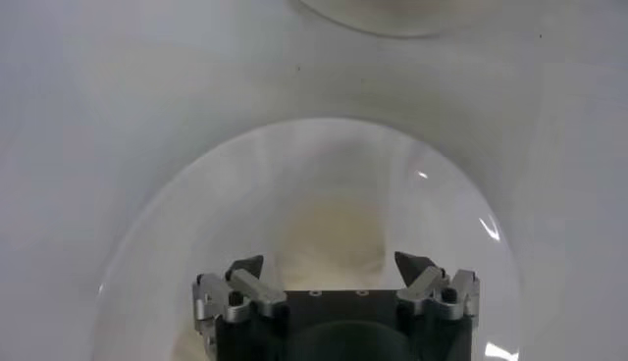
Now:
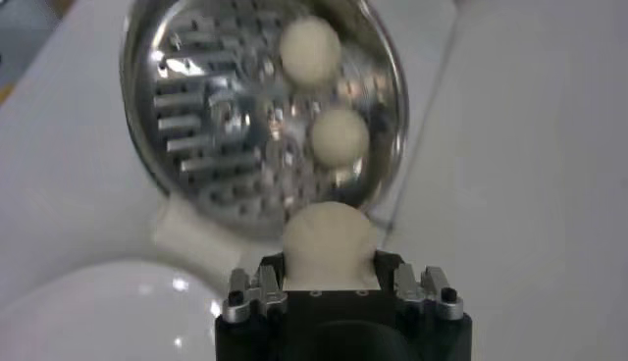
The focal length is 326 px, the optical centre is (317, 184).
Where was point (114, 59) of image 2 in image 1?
out of view
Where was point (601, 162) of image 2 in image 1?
out of view
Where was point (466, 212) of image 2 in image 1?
out of view
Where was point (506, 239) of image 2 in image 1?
out of view
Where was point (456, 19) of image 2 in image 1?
out of view
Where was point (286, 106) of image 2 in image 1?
out of view
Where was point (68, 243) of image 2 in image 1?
[182, 131]
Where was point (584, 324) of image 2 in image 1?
out of view
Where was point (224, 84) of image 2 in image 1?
out of view
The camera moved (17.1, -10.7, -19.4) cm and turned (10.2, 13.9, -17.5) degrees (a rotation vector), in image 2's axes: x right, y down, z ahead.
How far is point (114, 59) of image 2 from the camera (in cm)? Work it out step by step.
In image 1: out of view, so can't triangulate
Estimated depth ≈ 43.9 cm
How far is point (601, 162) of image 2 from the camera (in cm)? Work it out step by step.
In image 1: out of view, so can't triangulate
Estimated depth ≈ 37.1 cm
